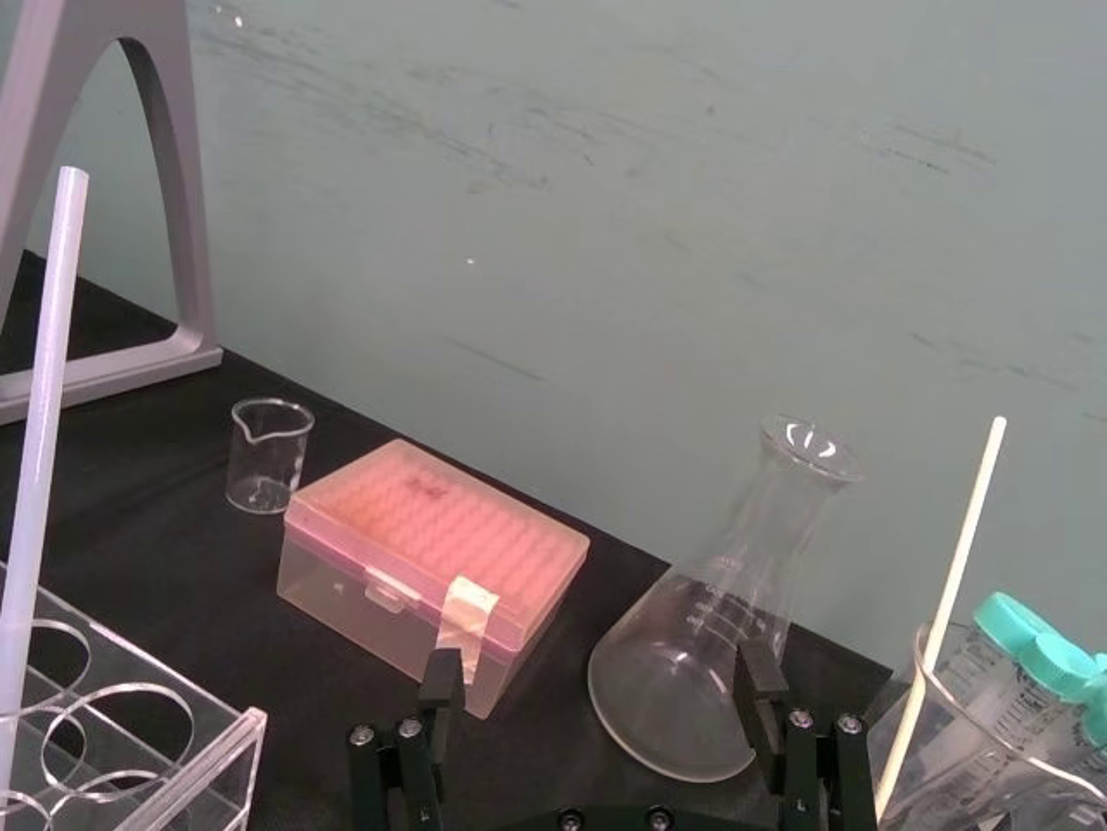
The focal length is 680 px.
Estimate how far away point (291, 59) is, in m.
0.686
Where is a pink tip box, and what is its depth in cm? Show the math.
Position in the image: (393, 537)
Opposite edges: (300, 491), (541, 632)
Apparent span = √((541 − 300)² + (632 − 491)²) = 279 px
Actual span ≈ 11.7 cm
Distance = focal length × actual span ÷ apparent span = 680 × 11.7 ÷ 279 = 28.5 cm
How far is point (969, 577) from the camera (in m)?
0.630
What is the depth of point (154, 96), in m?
0.350
